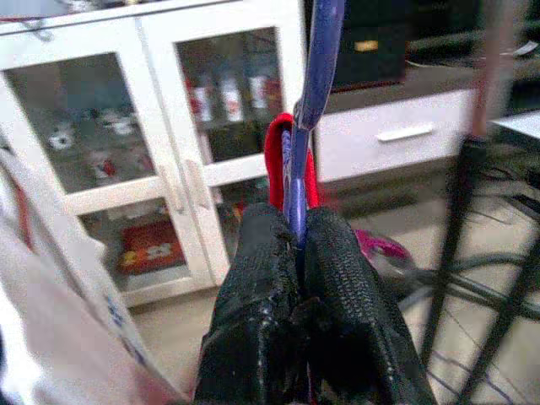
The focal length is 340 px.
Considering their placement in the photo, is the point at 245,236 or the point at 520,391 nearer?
the point at 245,236

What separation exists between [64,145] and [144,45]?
33.0cm

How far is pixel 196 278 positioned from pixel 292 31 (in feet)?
2.45

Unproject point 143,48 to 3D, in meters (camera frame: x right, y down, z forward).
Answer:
(-0.269, -0.329, 0.747)

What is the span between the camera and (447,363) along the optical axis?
84.6 cm

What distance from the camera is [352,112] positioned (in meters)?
0.90

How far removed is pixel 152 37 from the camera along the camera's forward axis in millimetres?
739

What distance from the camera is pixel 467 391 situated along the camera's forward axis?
0.61 m

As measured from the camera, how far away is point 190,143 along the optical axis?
33.99 inches

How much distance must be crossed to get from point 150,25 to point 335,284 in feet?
2.66

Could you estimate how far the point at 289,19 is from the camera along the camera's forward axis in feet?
2.55

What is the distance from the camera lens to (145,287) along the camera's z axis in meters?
1.05

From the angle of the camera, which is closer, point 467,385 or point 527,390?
point 467,385

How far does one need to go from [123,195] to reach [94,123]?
19.0cm

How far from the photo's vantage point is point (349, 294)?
6.0 centimetres

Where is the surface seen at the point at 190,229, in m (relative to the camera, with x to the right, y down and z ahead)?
(-0.217, 0.087, 0.969)

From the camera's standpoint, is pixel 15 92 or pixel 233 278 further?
pixel 15 92
